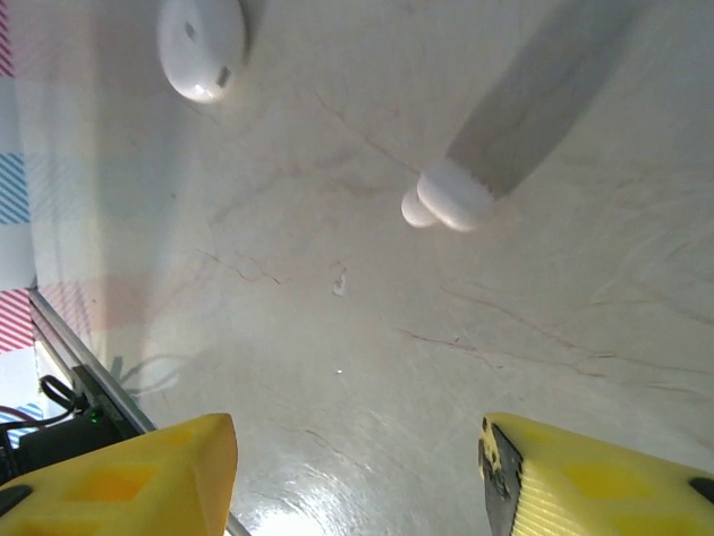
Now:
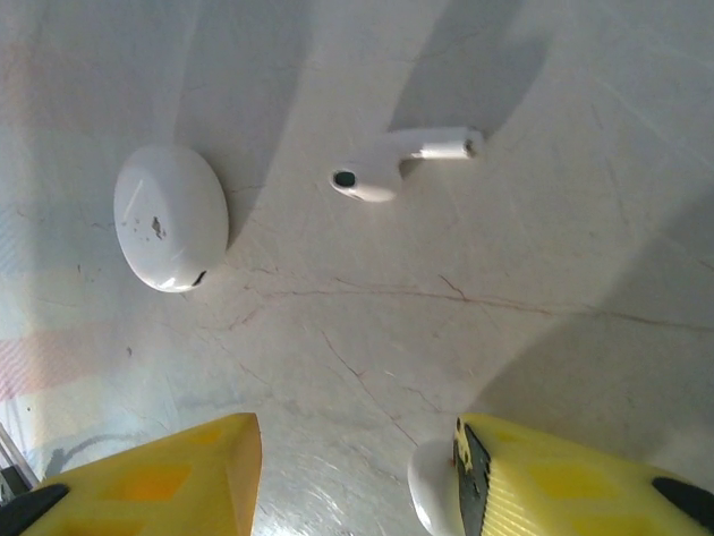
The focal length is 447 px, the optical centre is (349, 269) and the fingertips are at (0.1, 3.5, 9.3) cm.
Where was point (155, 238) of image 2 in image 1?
[188, 40]
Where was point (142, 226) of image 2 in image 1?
[178, 35]
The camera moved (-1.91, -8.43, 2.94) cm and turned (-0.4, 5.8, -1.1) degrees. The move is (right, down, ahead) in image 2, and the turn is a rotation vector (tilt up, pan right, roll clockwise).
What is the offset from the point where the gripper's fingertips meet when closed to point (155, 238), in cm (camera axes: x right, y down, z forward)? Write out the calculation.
Match in image 1: (188, 40)
Lens distortion: small
With the camera's turn undone = (188, 40) rotated by (0.4, -5.8, 1.1) degrees = (139, 22)
Parallax in y = 22 - 238 = -216 px
Pixels from centre = 22 - 269 = -247 px
Depth = (focal length × move down - pixels from centre × move ahead) / parallax = (447 × (-8.43) - (-247) × 2.94) / (-216) = (-3768.21 - (-726.18)) / (-216) = -3042.03 / (-216) = 14.1 cm
Right of the camera = (x - centre x) × depth / focal length = (155 - 349) × 14.1 / 447 = -6.1 cm
Down from the camera = (y - centre y) × depth / focal length = (238 - 269) × 14.1 / 447 = -1.0 cm
From the fingertips = (right, down, depth) - fingertips = (-6.1, -1.0, 14.1) - (0.1, 3.5, 9.3) = (-6.2, -4.5, 4.8) cm
Would the fingertips close on that exact spot? no
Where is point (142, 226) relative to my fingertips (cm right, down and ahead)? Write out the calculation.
Match in image 1: (178, 35)
Lens distortion: small
With the camera's turn undone = (178, 35) rotated by (0.4, -5.8, 1.1) degrees = (128, 16)
Parallax in y = 16 - 226 = -210 px
Pixels from centre = 16 - 269 = -253 px
Depth = (focal length × move down - pixels from centre × move ahead) / parallax = (447 × (-8.43) - (-253) × 2.94) / (-210) = (-3768.21 - (-743.82)) / (-210) = -3024.39 / (-210) = 14.4 cm
Right of the camera = (x - centre x) × depth / focal length = (142 - 349) × 14.4 / 447 = -6.7 cm
Down from the camera = (y - centre y) × depth / focal length = (226 - 269) × 14.4 / 447 = -1.4 cm
From the fingertips = (right, down, depth) - fingertips = (-6.7, -1.4, 14.4) - (0.1, 3.5, 9.3) = (-6.8, -4.9, 5.1) cm
Would the fingertips close on that exact spot? no
